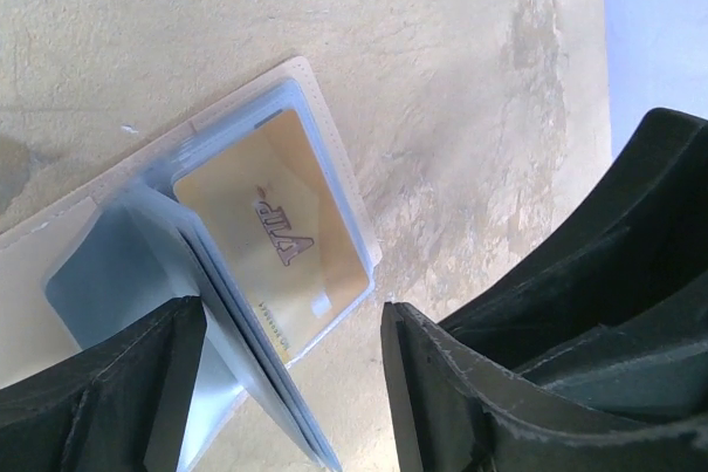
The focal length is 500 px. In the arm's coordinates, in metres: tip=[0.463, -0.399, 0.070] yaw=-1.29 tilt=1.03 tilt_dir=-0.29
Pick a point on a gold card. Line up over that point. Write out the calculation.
Gold card: at (260, 197)
Where the gripper would land: (200, 289)
Error right in the image ≈ 0.013 m
Error up in the image ≈ 0.034 m
Image right, in the arm's axes = (cos(yaw), sin(yaw)) = (cos(-1.29), sin(-1.29)) = (0.277, -0.961)
Image up, in the arm's axes = (-sin(yaw), cos(yaw)) = (0.961, 0.277)
Move = error right × image right + error up × image up = 0.013 × (0.277, -0.961) + 0.034 × (0.961, 0.277) = (0.036, -0.003) m
Target = tip + move = (0.463, -0.399) + (0.036, -0.003) = (0.499, -0.402) m
Length of the move = √(0.036² + (-0.003)²) = 0.036 m
Lined up before moving (within 0.02 m)? 0.036 ≥ 0.02, so no
